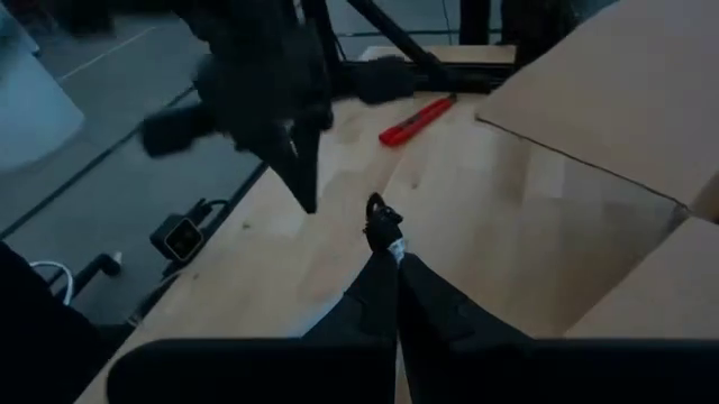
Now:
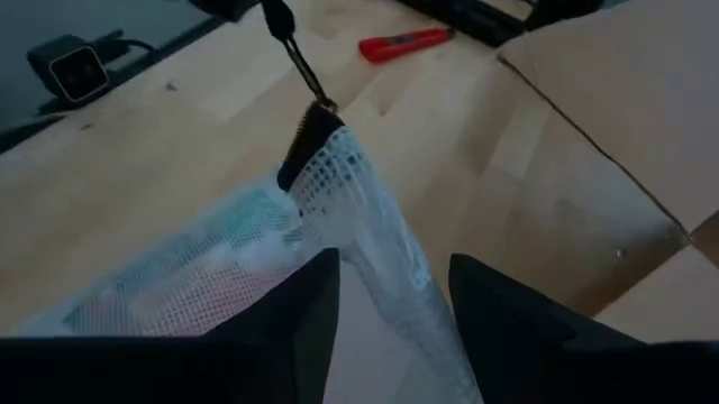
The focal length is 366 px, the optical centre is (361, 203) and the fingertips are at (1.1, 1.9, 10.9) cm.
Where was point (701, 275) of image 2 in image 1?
[707, 239]
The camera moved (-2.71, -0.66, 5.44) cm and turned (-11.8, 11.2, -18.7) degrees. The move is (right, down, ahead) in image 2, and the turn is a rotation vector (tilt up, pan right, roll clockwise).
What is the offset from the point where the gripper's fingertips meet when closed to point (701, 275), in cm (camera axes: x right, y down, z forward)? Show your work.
Same point in image 1: (707, 239)
Lens distortion: small
Corrected for the turn = (707, 239) rotated by (11.8, -11.2, 18.7) degrees = (573, 246)
Shift in x = 573 - 701 = -128 px
Pixels from centre = 573 - 361 = 212 px
Depth = (focal length × move right - pixels from centre × move ahead) / shift = (366 × (-2.71) - 212 × 5.44) / (-128) = (-991.86 - 1153.28) / (-128) = -2145.14 / (-128) = 16.8 cm
Right of the camera ≈ 15.8 cm
Down from the camera ≈ 3.3 cm
Offset = (right, down, depth) - fingertips = (15.8, 3.3, 16.8) - (1.1, 1.9, 10.9) = (14.7, 1.4, 5.9) cm
If I closed now, would that point be between the fingertips? no
